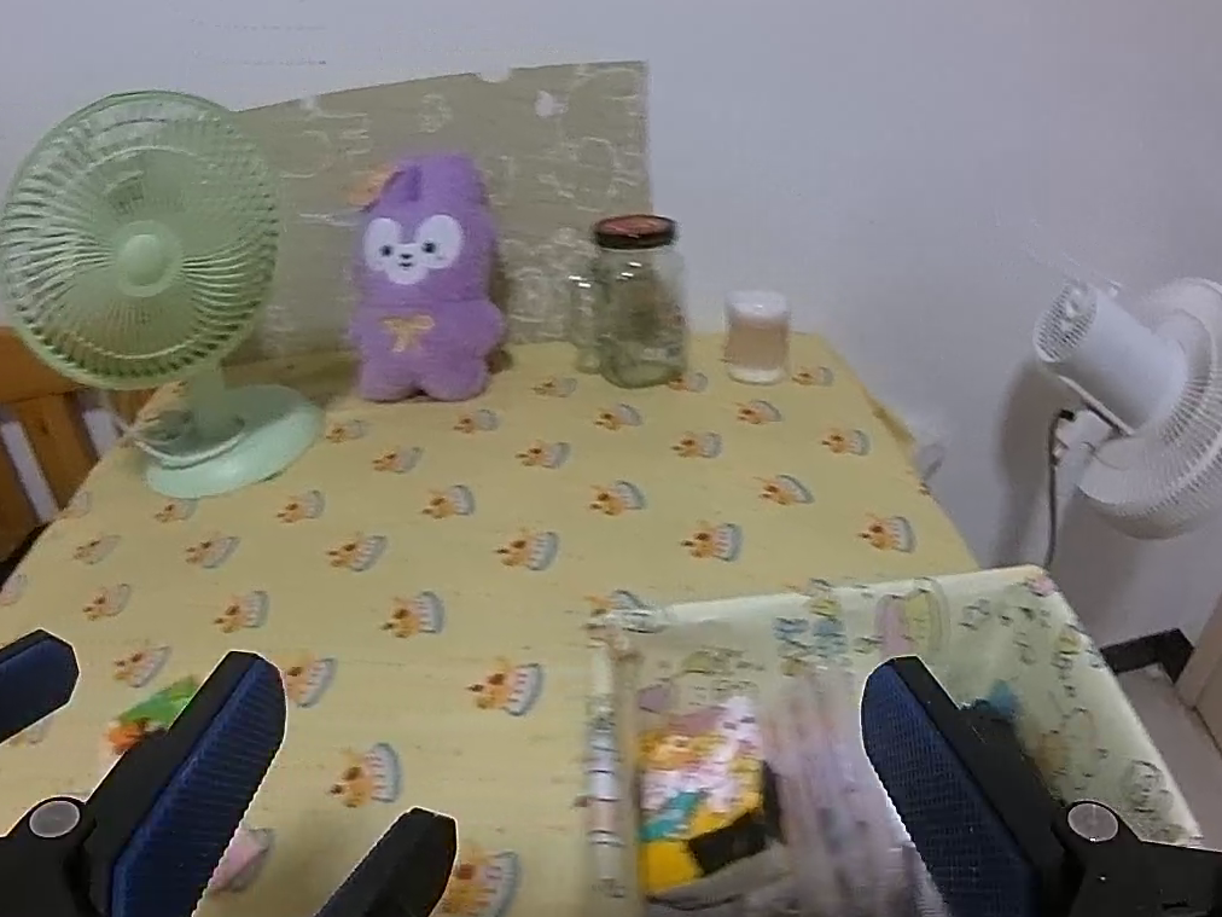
When the white fan at 1168,402 and the fabric storage box are compared by distance to the camera, the closer is the fabric storage box.
Width-wise, the purple plush rabbit comes in at 12.6 centimetres.
A straight line from the fabric storage box at 1107,717 to the green desk fan at 144,257 would be 57.0 centimetres long.
